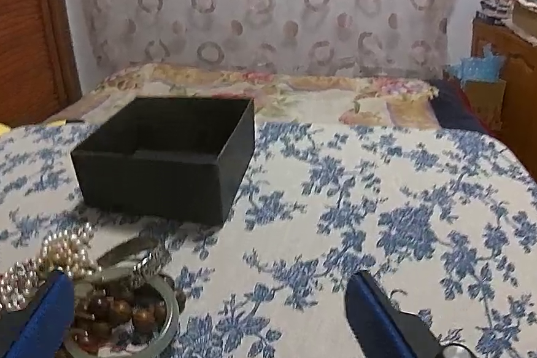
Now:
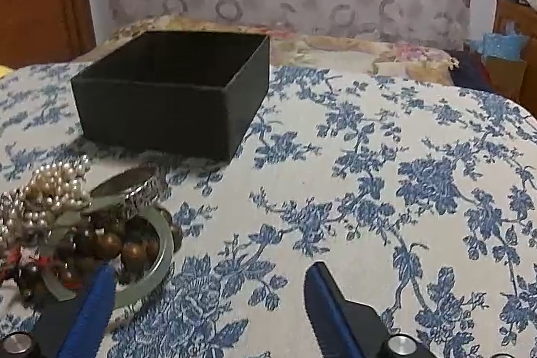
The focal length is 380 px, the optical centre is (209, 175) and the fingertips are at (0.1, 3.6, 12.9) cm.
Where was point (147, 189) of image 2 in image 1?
[151, 260]
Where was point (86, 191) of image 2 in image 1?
[93, 260]
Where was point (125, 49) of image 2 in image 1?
[118, 118]
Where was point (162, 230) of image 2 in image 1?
[168, 296]
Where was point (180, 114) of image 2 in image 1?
[175, 185]
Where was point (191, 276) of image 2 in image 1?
[196, 335]
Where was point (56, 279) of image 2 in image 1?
[75, 344]
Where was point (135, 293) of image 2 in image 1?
[149, 353]
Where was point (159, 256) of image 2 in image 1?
[167, 320]
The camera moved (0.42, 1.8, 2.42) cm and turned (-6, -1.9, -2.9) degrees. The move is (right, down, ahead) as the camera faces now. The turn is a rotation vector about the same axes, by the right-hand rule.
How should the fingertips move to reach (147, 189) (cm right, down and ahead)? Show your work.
Match in image 1: (151, 260)
Lens distortion: too large to triangulate
Estimated depth ≈ 19.7 cm
Right of the camera = (x - centre x) · depth / focal length = (147 - 209) · 19.7 / 380 = -3.2 cm
Down from the camera = (y - centre y) · depth / focal length = (189 - 175) · 19.7 / 380 = 0.7 cm
Offset = (right, down, depth) - fingertips = (-3.2, 0.7, 19.7) - (0.1, 3.6, 12.9) = (-3.3, -2.9, 6.8) cm
Would closing now pinch that exact spot? no
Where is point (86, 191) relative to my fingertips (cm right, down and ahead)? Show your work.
Match in image 1: (93, 260)
Lens distortion: too large to triangulate
Estimated depth ≈ 25.0 cm
Right of the camera ≈ -8.5 cm
Down from the camera ≈ 1.1 cm
Offset = (right, down, depth) - fingertips = (-8.5, 1.1, 25.0) - (0.1, 3.6, 12.9) = (-8.6, -2.5, 12.1) cm
Would closing now pinch that exact spot? no
